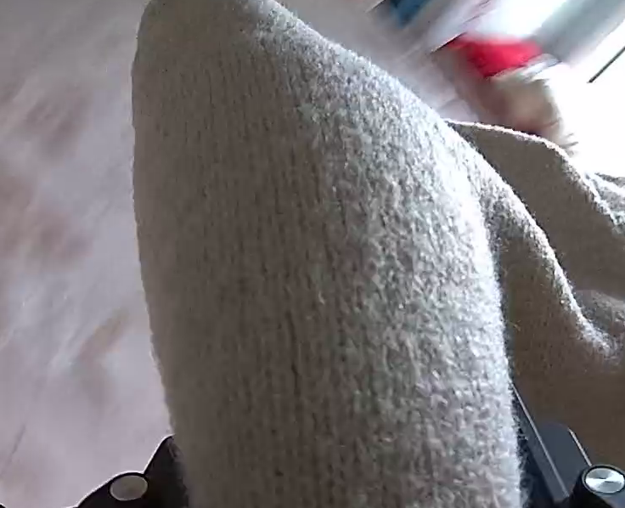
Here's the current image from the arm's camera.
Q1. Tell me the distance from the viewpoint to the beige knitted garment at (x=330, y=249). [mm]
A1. 78 millimetres.

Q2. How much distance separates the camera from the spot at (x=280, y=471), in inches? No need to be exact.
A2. 3 inches.

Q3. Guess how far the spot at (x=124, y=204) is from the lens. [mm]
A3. 496 millimetres.

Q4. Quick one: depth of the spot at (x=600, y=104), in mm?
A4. 2175 millimetres.

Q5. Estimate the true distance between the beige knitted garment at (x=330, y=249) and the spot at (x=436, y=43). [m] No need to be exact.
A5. 2.20 metres.

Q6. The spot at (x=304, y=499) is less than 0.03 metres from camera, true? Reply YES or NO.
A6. NO.

